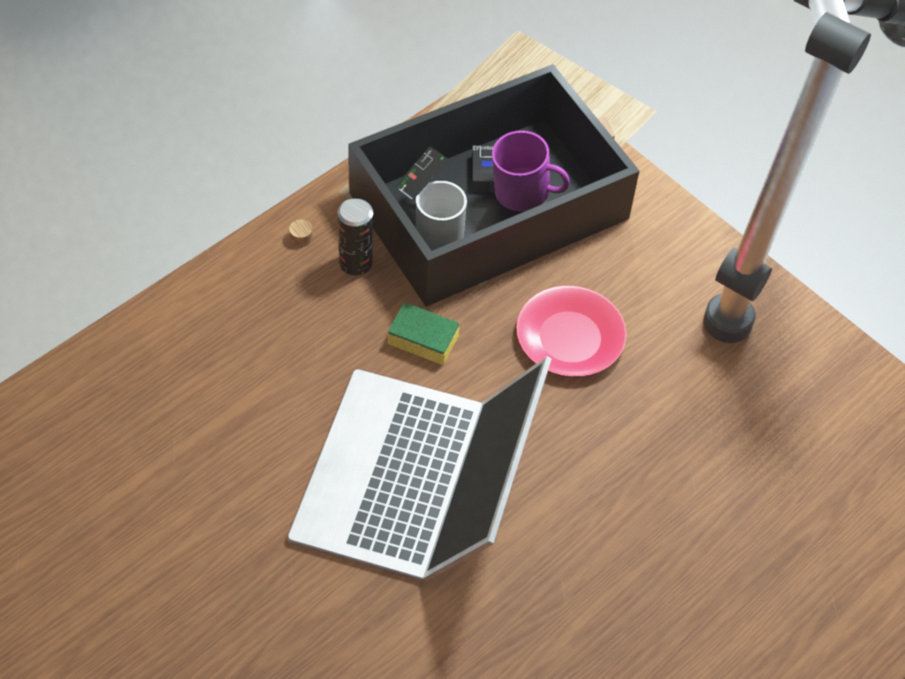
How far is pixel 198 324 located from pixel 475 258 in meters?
0.438

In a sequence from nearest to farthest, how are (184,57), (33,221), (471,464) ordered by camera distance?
(471,464) → (33,221) → (184,57)

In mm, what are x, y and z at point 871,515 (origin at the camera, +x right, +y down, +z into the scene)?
(606, 255, 2247)

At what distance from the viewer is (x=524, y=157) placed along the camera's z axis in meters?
2.516

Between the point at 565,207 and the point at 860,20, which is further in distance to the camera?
the point at 860,20

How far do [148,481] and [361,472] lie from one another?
305mm

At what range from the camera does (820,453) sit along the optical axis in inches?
90.64

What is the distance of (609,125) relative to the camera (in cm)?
262.4

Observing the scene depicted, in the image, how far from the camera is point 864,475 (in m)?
2.285

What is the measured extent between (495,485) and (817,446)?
21.13 inches

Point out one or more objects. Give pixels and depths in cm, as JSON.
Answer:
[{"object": "plate", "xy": [572, 330], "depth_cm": 240.4}, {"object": "card", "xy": [422, 173], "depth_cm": 245.5}]

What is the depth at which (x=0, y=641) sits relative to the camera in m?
2.082

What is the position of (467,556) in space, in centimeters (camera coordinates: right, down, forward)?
(2.0, 28.7, 205.4)

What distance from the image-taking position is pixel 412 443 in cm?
226.8

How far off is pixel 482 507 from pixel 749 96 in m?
1.791

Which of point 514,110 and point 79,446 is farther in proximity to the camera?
point 514,110

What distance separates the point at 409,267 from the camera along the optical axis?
2.416 metres

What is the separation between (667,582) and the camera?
2174 millimetres
